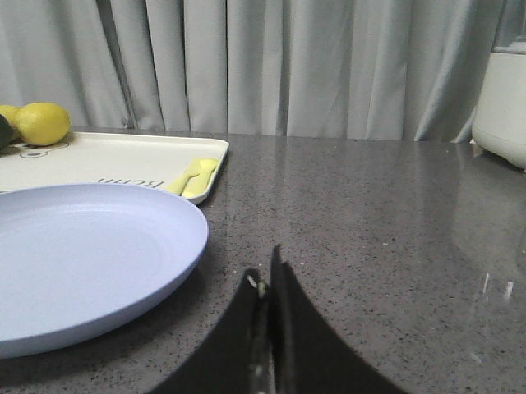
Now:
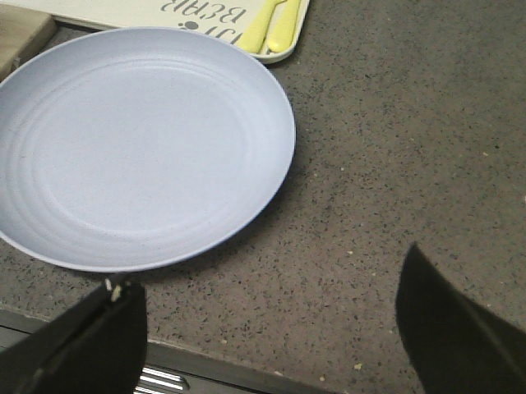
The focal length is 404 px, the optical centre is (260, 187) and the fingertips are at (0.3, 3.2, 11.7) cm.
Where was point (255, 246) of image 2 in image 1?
[173, 332]
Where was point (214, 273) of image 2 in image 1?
[125, 362]
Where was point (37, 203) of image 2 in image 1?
out of view
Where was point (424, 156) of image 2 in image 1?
[333, 250]
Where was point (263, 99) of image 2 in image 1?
[179, 220]
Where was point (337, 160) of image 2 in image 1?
[254, 260]
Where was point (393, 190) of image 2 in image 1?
[310, 274]
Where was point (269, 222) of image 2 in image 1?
[188, 311]
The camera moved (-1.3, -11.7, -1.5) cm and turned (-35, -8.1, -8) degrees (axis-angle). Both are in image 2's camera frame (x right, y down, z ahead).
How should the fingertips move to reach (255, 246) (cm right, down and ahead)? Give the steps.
Match in image 1: (173, 332)
Lens distortion: small
Corrected for the turn = (173, 332) rotated by (35, 8.1, 8) degrees = (233, 68)
Disparity in y = 68 - 246 = -178 px
Pixels from centre = 68 - 187 = -119 px
Depth = (focal length * move down - pixels from centre * move ahead) / disparity = (404 * (-11.7) - (-119) * (-1.5)) / (-178) = (-4726.8 - 178.5) / (-178) = -4905.3 / (-178) = 27.6 cm
Right of the camera = (x - centre x) * depth / focal length = (255 - 260) * 27.6 / 404 = -0.3 cm
Down from the camera = (y - centre y) * depth / focal length = (246 - 187) * 27.6 / 404 = 4.0 cm
From the fingertips = (right, down, depth) - fingertips = (-0.3, 4.0, 27.6) - (0.3, 3.2, 11.7) = (-0.6, 0.8, 15.9) cm
If I closed now, would that point be between the fingertips? no
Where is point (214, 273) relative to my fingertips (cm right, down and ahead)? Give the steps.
Match in image 1: (125, 362)
Lens distortion: small
Corrected for the turn = (125, 362) rotated by (35, 8.1, 8) degrees = (189, 88)
Disparity in y = 88 - 273 = -185 px
Pixels from centre = 88 - 187 = -99 px
Depth = (focal length * move down - pixels from centre * move ahead) / disparity = (404 * (-11.7) - (-99) * (-1.5)) / (-185) = (-4726.8 - 148.5) / (-185) = -4875.3 / (-185) = 26.4 cm
Right of the camera = (x - centre x) * depth / focal length = (214 - 260) * 26.4 / 404 = -3.0 cm
Down from the camera = (y - centre y) * depth / focal length = (273 - 187) * 26.4 / 404 = 5.6 cm
From the fingertips = (right, down, depth) - fingertips = (-3.0, 5.6, 26.4) - (0.3, 3.2, 11.7) = (-3.3, 2.4, 14.7) cm
If I closed now, would that point be between the fingertips? no
